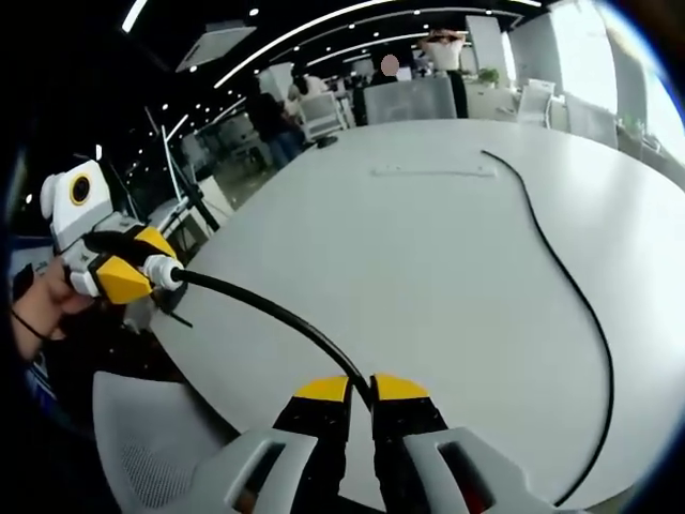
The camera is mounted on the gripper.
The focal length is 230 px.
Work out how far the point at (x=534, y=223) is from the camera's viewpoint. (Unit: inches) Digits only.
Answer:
11.0
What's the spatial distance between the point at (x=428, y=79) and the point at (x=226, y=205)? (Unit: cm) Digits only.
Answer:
191.2
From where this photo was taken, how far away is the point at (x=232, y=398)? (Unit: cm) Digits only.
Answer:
23.2
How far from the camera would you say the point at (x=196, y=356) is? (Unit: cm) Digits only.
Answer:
29.9
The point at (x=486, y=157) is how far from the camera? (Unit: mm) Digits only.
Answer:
467
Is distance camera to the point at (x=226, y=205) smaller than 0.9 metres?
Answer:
no
